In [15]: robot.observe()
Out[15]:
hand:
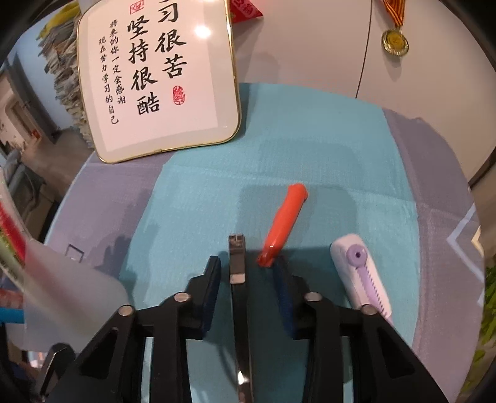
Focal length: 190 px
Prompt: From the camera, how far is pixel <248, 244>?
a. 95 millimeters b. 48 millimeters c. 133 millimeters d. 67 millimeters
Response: c.

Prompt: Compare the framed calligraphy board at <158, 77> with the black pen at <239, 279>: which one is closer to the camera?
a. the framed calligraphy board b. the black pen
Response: b.

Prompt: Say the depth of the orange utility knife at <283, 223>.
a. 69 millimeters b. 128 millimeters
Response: b.

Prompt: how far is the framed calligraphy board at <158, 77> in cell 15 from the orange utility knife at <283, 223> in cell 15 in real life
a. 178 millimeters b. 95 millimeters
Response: a.

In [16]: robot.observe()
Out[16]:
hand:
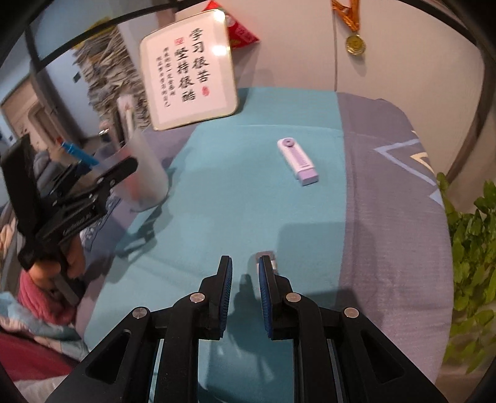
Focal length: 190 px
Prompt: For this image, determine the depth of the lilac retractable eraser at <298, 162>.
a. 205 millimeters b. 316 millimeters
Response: a.

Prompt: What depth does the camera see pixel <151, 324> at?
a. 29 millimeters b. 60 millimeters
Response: b.

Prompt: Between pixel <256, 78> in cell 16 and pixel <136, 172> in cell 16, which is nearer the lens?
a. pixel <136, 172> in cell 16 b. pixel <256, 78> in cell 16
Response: a.

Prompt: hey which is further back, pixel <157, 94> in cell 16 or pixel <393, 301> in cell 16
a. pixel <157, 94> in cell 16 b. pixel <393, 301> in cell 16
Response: a.

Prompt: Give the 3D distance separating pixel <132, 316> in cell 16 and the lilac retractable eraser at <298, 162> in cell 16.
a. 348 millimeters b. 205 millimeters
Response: b.

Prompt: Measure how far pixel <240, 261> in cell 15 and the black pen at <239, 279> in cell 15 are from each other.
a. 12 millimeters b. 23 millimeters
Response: a.

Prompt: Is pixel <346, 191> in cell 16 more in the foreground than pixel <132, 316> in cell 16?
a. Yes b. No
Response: b.

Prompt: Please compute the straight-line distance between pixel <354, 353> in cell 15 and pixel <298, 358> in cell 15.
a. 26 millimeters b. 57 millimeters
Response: b.

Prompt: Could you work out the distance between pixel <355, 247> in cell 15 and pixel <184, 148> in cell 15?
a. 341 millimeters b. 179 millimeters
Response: b.

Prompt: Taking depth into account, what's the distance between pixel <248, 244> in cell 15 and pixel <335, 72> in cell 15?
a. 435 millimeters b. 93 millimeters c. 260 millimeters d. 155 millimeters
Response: a.

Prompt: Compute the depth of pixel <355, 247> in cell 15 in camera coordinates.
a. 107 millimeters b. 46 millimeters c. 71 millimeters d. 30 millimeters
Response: a.

